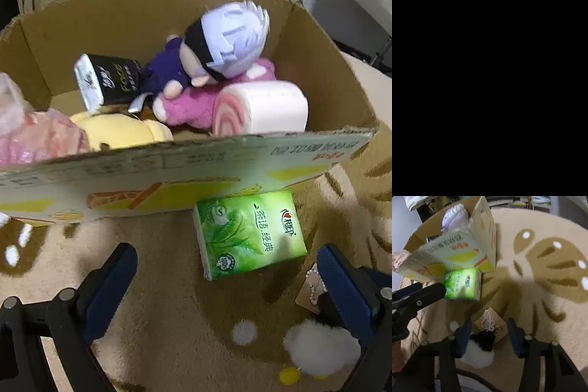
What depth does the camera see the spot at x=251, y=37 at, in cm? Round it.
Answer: Approx. 12 cm
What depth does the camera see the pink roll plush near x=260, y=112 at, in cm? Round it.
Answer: Approx. 13 cm
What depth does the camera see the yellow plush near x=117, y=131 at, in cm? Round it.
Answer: Approx. 15 cm
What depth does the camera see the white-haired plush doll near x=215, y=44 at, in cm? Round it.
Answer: Approx. 12 cm
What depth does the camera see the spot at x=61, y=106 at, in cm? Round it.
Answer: Approx. 20 cm
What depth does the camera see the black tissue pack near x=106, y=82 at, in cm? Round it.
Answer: Approx. 14 cm
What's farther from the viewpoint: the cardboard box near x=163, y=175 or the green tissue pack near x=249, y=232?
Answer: The green tissue pack
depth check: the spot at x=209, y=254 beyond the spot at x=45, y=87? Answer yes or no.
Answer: No
